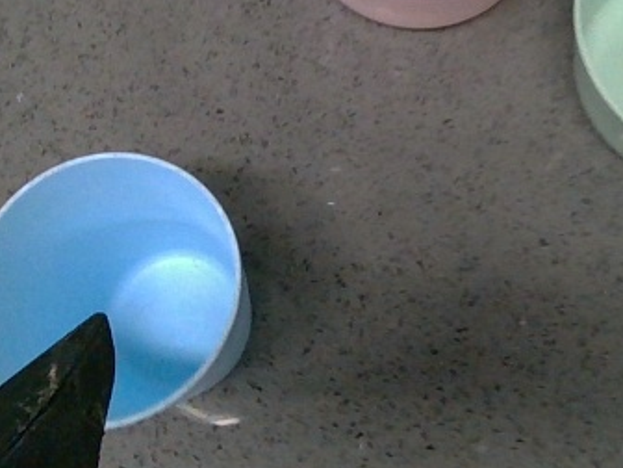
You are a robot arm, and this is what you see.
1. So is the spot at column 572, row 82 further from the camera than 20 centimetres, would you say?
Yep
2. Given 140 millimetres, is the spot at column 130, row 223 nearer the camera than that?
Nope
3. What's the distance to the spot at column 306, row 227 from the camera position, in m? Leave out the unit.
0.292
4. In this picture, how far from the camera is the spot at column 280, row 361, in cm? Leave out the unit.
27.9
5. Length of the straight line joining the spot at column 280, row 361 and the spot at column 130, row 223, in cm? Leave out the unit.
7.5
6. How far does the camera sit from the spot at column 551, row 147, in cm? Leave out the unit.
29.1
